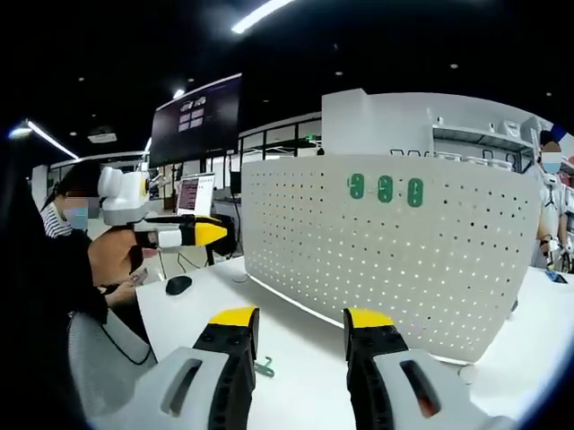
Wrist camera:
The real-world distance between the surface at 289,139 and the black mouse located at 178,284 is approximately 167.8 inches.
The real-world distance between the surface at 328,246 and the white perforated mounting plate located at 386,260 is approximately 4.8 inches.
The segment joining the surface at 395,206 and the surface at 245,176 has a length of 16.7 inches.
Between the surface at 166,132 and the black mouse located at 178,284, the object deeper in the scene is the surface at 166,132.
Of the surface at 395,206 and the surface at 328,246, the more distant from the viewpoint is the surface at 328,246.
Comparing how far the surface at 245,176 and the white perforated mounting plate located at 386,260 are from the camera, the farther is the surface at 245,176.
